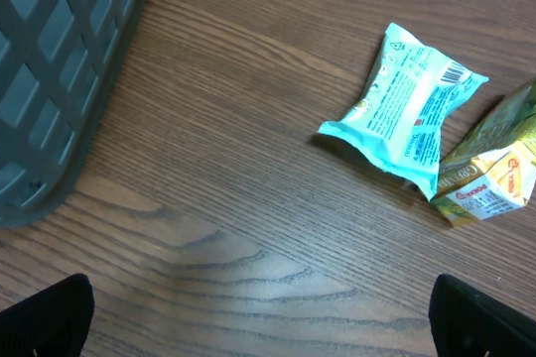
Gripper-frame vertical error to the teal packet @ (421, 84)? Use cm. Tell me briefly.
Go 3.2 cm up.
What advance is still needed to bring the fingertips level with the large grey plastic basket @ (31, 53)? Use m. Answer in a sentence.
For the fingertips to be even with the large grey plastic basket @ (31, 53), the arm must advance 0.059 m.
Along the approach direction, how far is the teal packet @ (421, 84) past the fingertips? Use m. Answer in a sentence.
In the pointing direction, the distance still to close between the jaws and the teal packet @ (421, 84) is 0.168 m.
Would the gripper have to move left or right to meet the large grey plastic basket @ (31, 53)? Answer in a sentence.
To grasp the large grey plastic basket @ (31, 53), the jaws have to slide left.
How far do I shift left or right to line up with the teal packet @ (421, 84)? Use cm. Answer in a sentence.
The sideways correction needed to align the end effector with the teal packet @ (421, 84) is 11.9 cm to the right.
